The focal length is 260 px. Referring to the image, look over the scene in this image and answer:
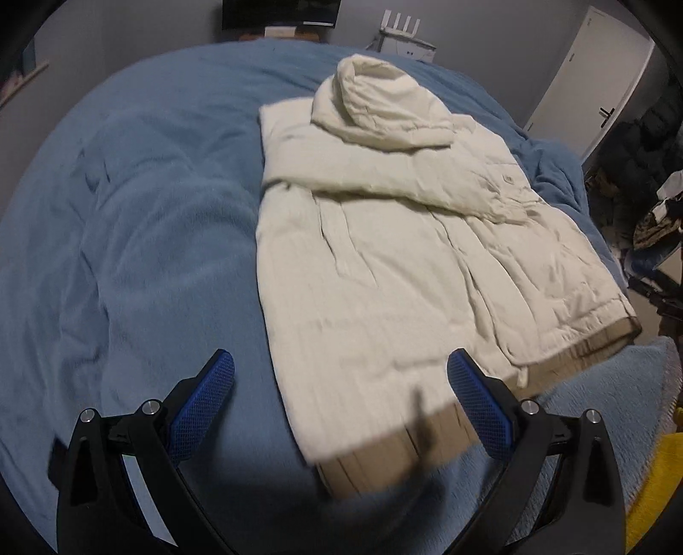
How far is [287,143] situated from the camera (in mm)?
314

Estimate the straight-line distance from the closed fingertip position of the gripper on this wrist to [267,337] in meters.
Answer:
0.045

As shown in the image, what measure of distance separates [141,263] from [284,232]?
116 mm

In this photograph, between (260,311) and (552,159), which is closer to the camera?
(260,311)

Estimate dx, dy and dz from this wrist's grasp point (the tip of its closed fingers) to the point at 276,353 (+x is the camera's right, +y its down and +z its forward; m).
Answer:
(-0.035, 0.004, 0.006)

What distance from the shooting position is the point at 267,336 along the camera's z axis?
147 mm

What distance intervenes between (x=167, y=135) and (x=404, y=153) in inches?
14.84

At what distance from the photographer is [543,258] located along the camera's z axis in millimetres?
264

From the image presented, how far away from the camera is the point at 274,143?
1.070 feet

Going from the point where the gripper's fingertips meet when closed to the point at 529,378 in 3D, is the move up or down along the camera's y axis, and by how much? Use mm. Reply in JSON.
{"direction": "down", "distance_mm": 59}

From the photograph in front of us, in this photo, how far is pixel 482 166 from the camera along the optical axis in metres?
0.379

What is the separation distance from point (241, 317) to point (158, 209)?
0.134 meters

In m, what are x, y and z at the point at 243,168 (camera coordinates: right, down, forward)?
(-0.137, -0.157, 0.326)

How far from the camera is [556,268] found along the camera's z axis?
250 millimetres

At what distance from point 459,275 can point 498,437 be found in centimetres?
22.0

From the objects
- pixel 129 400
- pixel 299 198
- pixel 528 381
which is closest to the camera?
pixel 129 400

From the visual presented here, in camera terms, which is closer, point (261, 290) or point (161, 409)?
point (161, 409)

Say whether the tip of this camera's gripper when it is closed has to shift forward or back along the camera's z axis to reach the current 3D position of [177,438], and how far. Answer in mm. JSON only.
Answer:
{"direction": "back", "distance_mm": 72}

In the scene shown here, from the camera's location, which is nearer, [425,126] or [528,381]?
[528,381]

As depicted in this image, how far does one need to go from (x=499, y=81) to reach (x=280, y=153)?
2.192 metres

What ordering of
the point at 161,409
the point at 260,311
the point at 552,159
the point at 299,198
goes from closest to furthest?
1. the point at 161,409
2. the point at 260,311
3. the point at 299,198
4. the point at 552,159

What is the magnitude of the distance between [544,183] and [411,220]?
1.379 ft

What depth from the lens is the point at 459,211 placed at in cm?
33.0

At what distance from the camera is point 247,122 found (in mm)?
385

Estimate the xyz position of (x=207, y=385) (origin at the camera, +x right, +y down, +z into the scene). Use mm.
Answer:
(-51, 39, 85)

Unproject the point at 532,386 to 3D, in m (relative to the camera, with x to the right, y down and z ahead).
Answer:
(0.186, 0.103, 0.193)

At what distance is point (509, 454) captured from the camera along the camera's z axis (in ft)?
0.168
